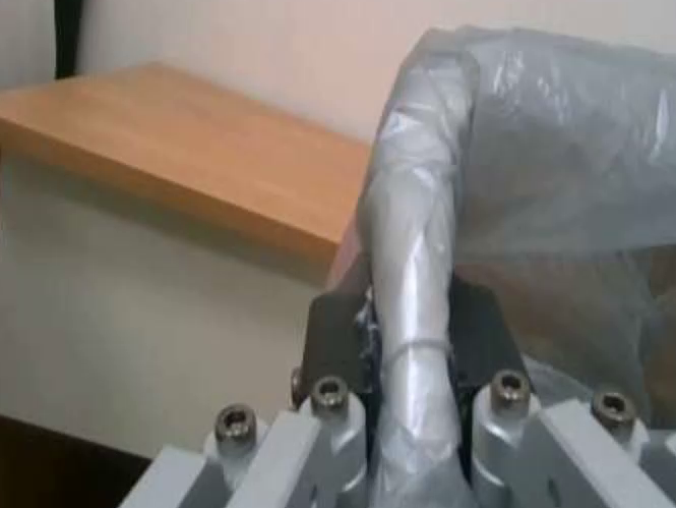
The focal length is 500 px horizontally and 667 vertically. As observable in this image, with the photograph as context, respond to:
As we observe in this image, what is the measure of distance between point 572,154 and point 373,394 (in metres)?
0.096

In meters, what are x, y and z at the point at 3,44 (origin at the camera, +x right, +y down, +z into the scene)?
(-0.294, -0.139, 0.441)

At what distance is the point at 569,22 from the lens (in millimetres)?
611

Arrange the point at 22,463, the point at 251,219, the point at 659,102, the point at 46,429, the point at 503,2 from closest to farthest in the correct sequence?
the point at 659,102
the point at 251,219
the point at 46,429
the point at 22,463
the point at 503,2

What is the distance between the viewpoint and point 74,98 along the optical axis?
1.256 feet

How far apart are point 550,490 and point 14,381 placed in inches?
15.07

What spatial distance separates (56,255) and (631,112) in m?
0.336

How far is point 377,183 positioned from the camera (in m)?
0.130

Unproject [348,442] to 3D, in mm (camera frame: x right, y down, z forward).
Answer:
(2, 28, 99)

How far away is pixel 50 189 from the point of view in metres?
0.322

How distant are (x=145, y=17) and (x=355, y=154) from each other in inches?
11.40

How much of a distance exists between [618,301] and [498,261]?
48mm

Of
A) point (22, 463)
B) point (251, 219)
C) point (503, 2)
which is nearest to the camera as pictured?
point (251, 219)

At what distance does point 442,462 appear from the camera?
0.324 feet

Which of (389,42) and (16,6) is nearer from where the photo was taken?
(16,6)

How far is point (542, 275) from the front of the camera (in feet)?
0.583

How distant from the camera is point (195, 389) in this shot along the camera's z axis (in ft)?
1.192

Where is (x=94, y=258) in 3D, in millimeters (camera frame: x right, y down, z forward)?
(-162, 2, 335)

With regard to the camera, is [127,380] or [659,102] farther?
[127,380]

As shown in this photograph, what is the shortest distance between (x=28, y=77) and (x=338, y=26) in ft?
1.102

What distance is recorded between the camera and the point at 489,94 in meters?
0.149

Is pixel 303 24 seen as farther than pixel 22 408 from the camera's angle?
Yes

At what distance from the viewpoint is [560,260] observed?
17.5 cm
